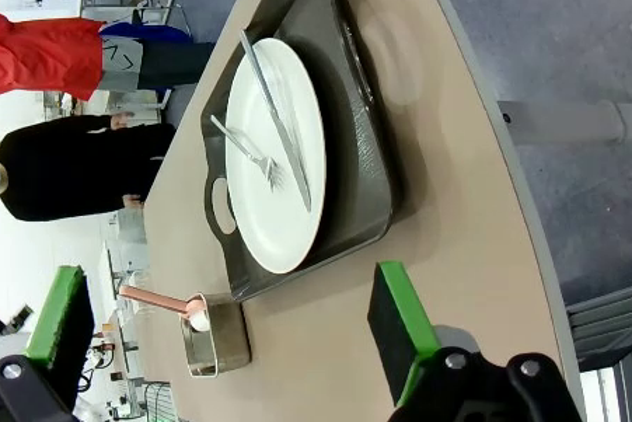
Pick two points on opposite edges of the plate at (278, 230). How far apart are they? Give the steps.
Physical span ≈ 25.2 cm
Opposite edges: (276, 39), (276, 272)
Span in the image = 272 - 39 = 233 px
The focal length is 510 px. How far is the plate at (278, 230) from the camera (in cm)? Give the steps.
Depth = focal length * physical span / span in the image = 510 * 25.2 / 233 = 55.2 cm
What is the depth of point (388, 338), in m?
0.116
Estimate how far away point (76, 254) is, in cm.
443.4
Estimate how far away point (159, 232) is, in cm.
122.6
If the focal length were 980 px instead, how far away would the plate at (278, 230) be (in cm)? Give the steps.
Depth = focal length * physical span / span in the image = 980 * 25.2 / 233 = 106.0 cm
